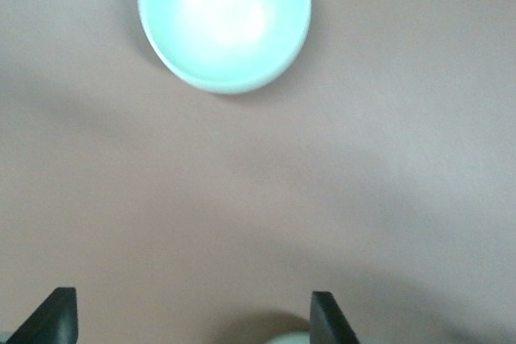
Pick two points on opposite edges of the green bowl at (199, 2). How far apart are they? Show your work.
Real span ≈ 13.7 cm
Endpoints: (138, 2), (310, 2)
Span in the image = 310 - 138 = 172 px
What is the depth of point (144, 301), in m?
0.435
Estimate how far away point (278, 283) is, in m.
0.431
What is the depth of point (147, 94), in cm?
38.6
